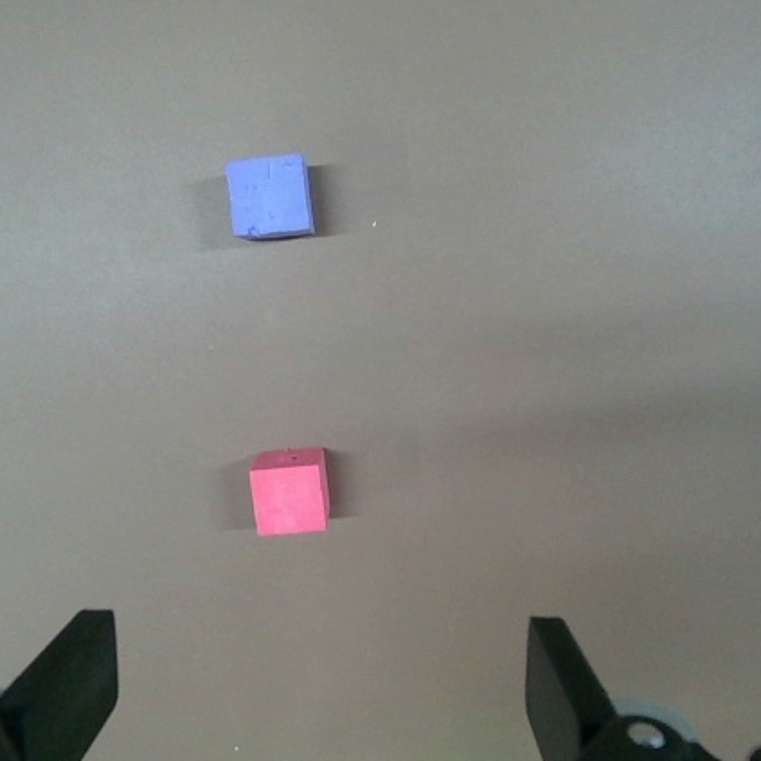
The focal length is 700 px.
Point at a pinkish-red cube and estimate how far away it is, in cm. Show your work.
Position in the image: (290, 490)
Edges: (286, 450), (294, 533)
Size in the image = √((294 - 286)² + (533 - 450)²) = 83 px
Real size ≈ 7.2 cm
Distance = focal length × real size / size in the image = 700 × 7.2 / 83 = 60.7 cm
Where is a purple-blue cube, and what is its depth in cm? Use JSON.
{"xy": [272, 195], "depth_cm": 55.2}
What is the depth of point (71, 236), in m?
0.61
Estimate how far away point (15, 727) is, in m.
0.11
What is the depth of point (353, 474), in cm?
64.9
